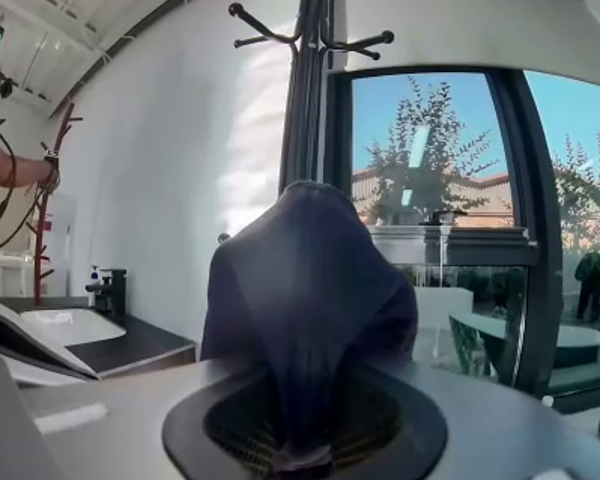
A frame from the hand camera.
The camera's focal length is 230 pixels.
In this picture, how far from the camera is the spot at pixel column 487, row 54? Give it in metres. 0.54 metres.
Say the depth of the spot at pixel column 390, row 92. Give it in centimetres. 80 centimetres.
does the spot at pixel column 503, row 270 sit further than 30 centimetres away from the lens Yes.
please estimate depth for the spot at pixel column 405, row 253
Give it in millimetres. 697 millimetres.
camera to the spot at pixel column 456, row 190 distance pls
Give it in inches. 27 inches.
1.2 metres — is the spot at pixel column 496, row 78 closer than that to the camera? Yes.
